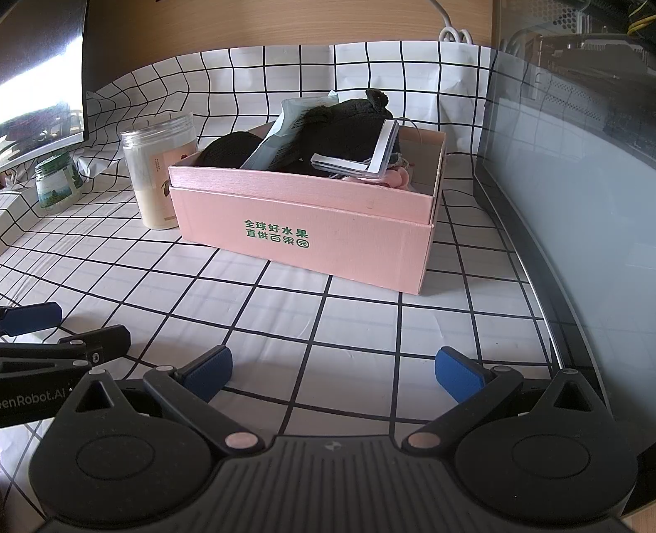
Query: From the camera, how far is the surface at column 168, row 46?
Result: 345 mm
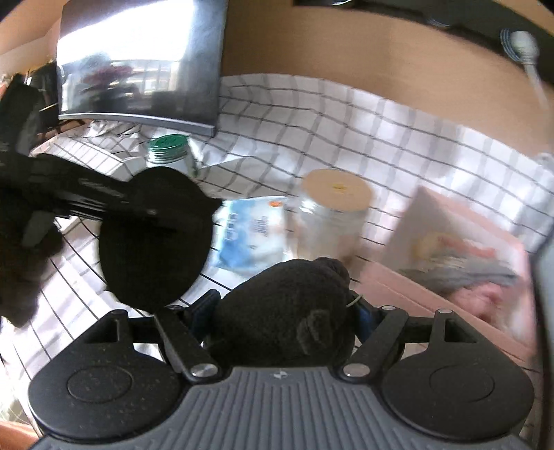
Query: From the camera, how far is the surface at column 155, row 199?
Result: 172 mm
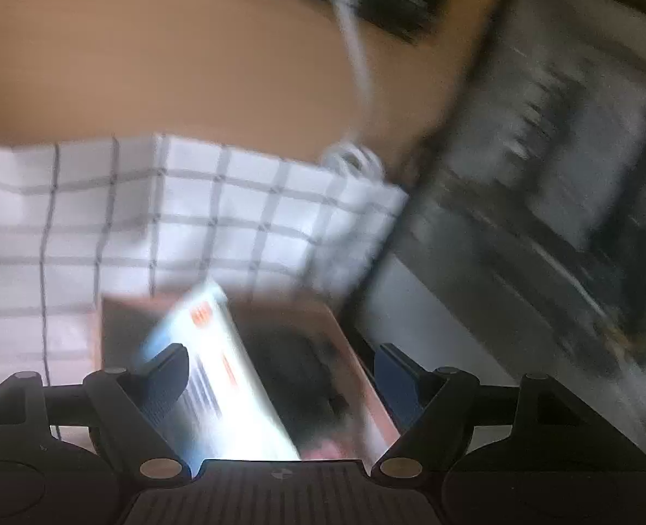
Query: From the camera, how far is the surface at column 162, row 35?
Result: 228 mm
